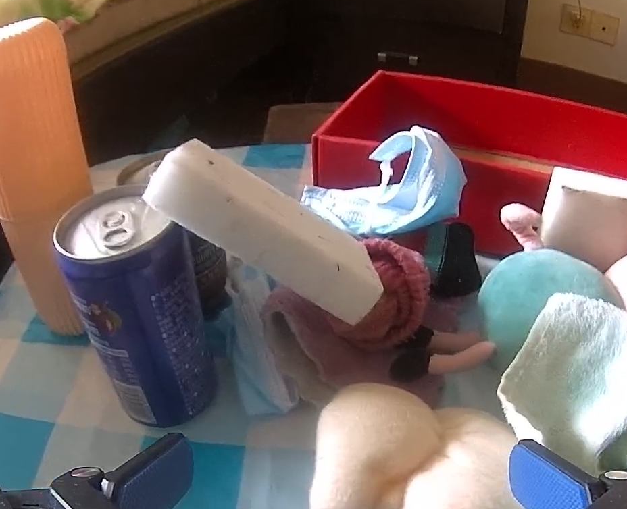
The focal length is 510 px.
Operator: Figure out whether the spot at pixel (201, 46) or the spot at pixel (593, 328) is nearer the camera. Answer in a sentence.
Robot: Comparing how far the spot at pixel (593, 328) and the spot at pixel (201, 46) are from the camera, the nearer is the spot at pixel (593, 328).
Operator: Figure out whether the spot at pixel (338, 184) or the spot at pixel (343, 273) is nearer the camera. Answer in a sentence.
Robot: Comparing how far the spot at pixel (343, 273) and the spot at pixel (338, 184) are from the camera, the nearer is the spot at pixel (343, 273).
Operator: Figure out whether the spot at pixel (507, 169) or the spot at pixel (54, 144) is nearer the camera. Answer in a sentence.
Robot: Comparing how far the spot at pixel (54, 144) and the spot at pixel (507, 169) are from the camera, the nearer is the spot at pixel (54, 144).
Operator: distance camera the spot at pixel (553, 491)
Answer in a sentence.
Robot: From where the picture was taken, the spot at pixel (553, 491) is about 10.1 cm away.
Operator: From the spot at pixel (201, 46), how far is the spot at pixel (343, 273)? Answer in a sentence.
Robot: The real-world distance between the spot at pixel (201, 46) and the spot at pixel (343, 273) is approximately 76.9 cm.
